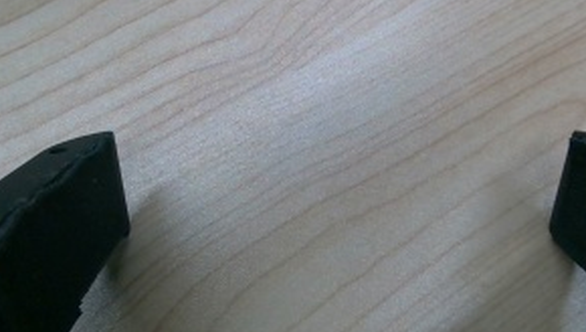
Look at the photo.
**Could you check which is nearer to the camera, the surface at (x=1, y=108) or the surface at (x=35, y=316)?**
The surface at (x=35, y=316).

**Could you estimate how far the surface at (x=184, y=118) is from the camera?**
0.105 metres.

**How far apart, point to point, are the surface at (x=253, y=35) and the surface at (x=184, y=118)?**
0.029 metres.

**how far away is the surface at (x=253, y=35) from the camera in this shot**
0.113 metres.

